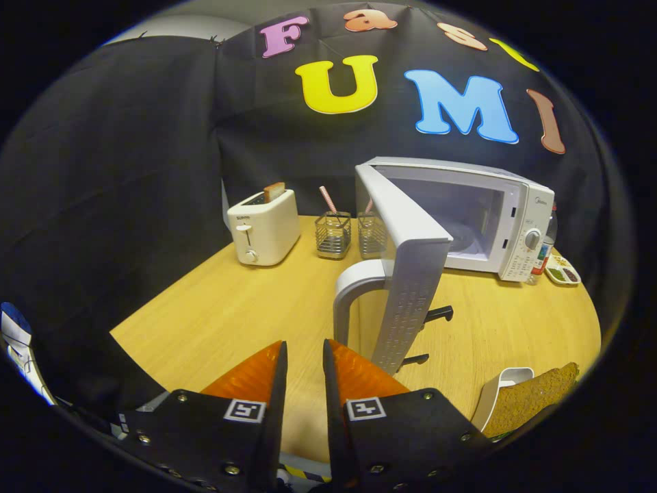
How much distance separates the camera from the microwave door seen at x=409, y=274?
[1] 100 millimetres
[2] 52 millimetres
1
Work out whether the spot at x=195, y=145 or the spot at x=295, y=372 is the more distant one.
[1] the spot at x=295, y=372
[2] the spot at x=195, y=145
2
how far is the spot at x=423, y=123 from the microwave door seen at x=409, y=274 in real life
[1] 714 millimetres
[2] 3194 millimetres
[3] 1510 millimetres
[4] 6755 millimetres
1
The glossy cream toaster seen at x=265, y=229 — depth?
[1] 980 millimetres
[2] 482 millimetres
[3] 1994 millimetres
2
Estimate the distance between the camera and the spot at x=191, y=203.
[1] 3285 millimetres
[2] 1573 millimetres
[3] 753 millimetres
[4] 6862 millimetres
3
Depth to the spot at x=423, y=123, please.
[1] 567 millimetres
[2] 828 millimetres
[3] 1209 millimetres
1
